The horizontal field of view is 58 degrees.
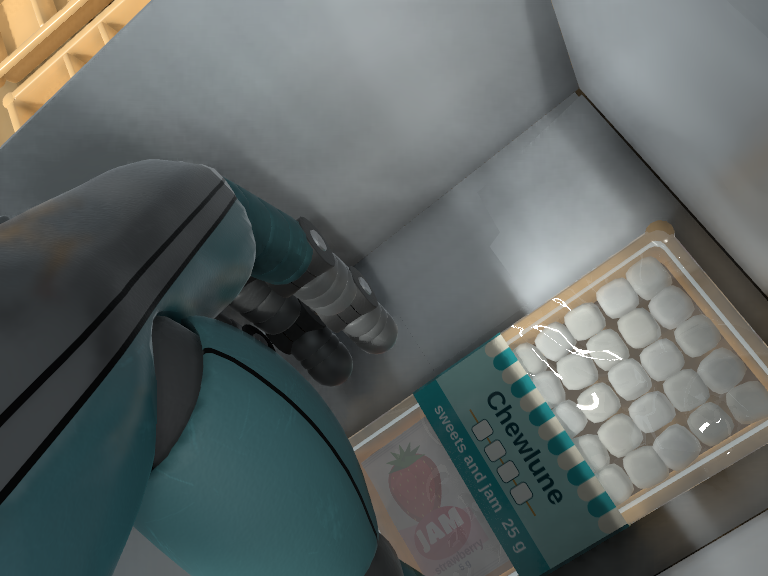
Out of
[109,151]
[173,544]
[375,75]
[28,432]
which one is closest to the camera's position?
[28,432]

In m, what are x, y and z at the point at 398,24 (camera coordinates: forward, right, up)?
(0.176, 0.004, 0.067)

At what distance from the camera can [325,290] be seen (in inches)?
7.30

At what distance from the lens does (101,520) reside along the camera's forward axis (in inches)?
2.72

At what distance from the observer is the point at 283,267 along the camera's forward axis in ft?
0.544

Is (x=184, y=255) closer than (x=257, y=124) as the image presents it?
Yes

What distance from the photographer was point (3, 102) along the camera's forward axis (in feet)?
1.172

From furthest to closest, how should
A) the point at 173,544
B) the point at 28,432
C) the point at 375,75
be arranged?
the point at 375,75, the point at 173,544, the point at 28,432

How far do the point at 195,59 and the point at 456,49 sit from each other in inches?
3.06

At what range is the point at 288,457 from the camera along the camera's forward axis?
0.091m

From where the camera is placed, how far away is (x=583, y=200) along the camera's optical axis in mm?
241

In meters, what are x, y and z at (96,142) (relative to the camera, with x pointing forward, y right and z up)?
(0.157, -0.065, 0.033)

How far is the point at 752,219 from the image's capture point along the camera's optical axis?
17.2 centimetres

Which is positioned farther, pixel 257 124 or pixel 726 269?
pixel 726 269

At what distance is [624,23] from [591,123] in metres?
0.091

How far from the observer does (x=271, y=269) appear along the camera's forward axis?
0.163 meters

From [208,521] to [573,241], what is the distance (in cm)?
18.1

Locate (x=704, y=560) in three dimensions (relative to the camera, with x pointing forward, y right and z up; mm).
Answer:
(185, 85, -72)

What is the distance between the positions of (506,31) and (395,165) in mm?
54

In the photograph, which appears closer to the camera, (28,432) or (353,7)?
(28,432)

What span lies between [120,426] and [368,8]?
0.127 metres

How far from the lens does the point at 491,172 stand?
25.7 centimetres

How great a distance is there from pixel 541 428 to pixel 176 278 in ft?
0.486
